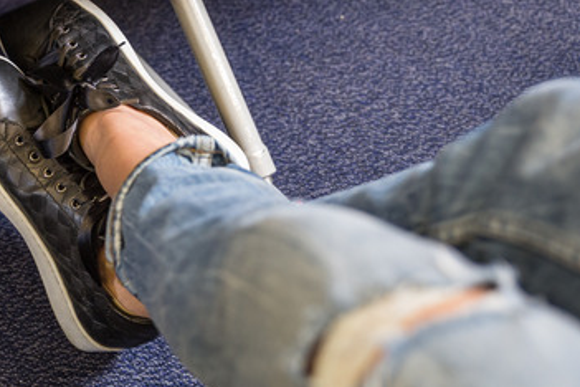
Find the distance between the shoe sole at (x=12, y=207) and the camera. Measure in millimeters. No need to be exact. That's 1117mm.
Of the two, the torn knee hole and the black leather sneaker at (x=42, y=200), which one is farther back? The black leather sneaker is the more distant one.
